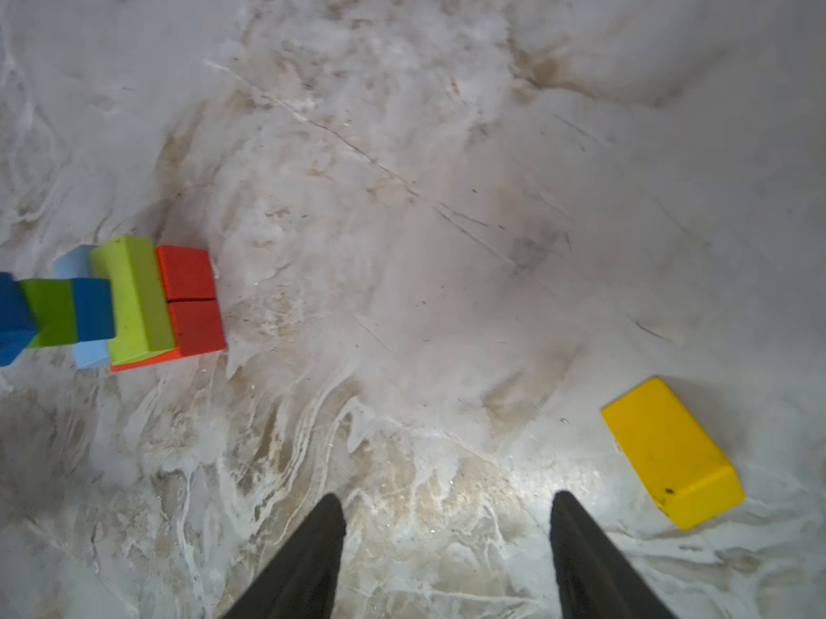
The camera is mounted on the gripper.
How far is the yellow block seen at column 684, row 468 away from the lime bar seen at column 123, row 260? 27.4 cm
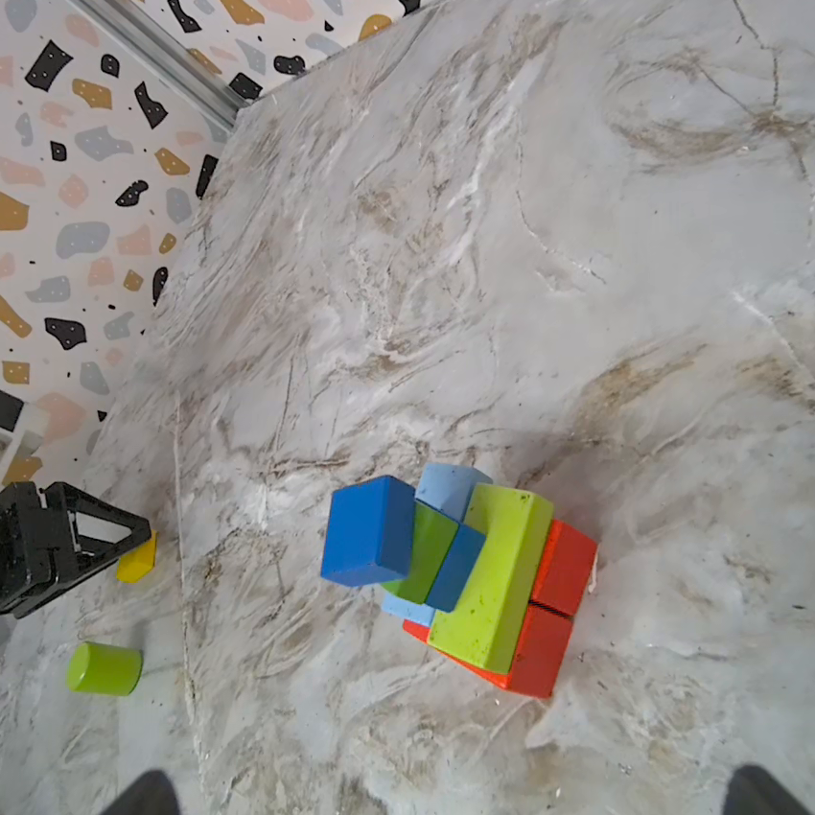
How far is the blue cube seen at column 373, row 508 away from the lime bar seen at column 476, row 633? 5.6 cm
